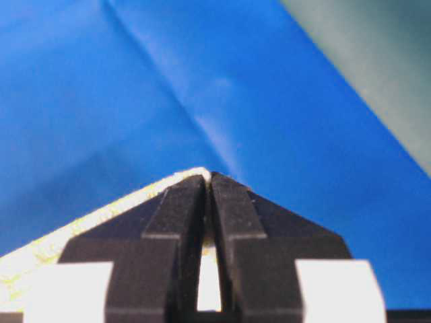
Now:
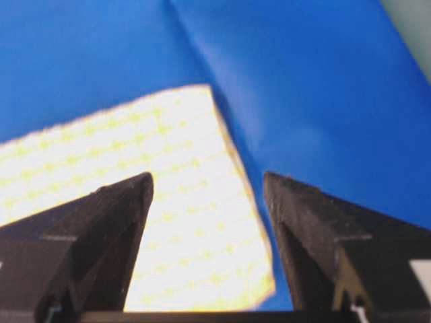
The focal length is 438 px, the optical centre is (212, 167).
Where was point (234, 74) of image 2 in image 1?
[162, 46]
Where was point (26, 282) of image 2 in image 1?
on the gripper
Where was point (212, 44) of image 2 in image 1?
[143, 28]
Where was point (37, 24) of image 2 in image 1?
out of view
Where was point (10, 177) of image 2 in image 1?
out of view
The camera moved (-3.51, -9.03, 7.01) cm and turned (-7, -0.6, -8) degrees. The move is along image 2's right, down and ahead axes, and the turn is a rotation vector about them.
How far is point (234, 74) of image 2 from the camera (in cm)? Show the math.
Same point in image 1: (162, 46)
Lens distortion: small
Corrected for the turn = (162, 46) rotated by (7, 0.6, 8) degrees = (186, -19)
Parallax in y = -19 − 74 = -93 px
Pixels from centre = -19 − 167 = -186 px
Depth = (focal length × move down − pixels from centre × move ahead) / parallax = (438 × (-9.03) − (-186) × 7.01) / (-93) = (-3955.14 − (-1303.86)) / (-93) = -2651.28 / (-93) = 28.5 cm
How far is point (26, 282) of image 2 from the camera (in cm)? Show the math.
Same point in image 1: it moves with the camera, so can't triangulate
Estimated depth ≈ 7.3 cm
